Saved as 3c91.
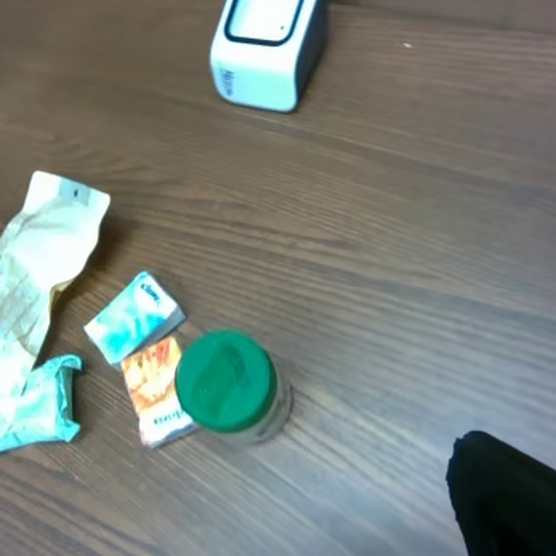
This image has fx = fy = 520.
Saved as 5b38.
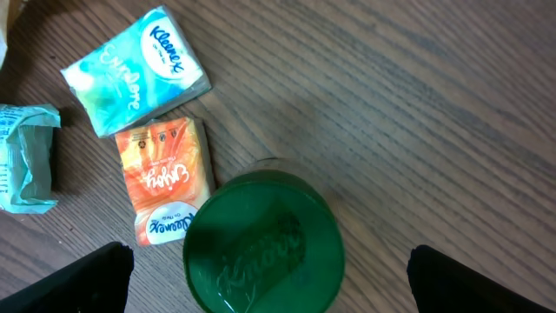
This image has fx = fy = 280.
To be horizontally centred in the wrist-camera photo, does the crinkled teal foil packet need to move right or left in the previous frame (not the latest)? right
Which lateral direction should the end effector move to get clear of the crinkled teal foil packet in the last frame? right
